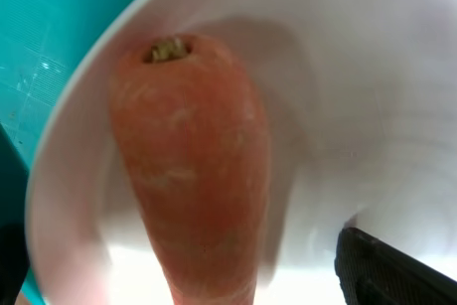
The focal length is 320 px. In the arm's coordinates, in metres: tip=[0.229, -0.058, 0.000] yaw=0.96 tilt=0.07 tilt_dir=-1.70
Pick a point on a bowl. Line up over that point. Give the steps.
Bowl: at (360, 26)
Spot straight below the gripper: (183, 216)
Error right in the picture ≈ 0.039 m
Error up in the picture ≈ 0.061 m
Picture right, in the arm's axes = (cos(yaw), sin(yaw)) = (cos(0.96), sin(0.96)) = (0.574, 0.819)
Picture up, in the arm's axes = (-sin(yaw), cos(yaw)) = (-0.819, 0.574)
Move = error right * picture right + error up * picture up = 0.039 * (0.574, 0.819) + 0.061 * (-0.819, 0.574) = (-0.028, 0.067) m
New position = tip + move = (0.229, -0.058) + (-0.028, 0.067) = (0.201, 0.009) m
Length of the move = sqrt((-0.028)^2 + 0.067^2) = 0.073 m
Lined up before the move (within 0.02 m)? 0.073 >= 0.02, so no
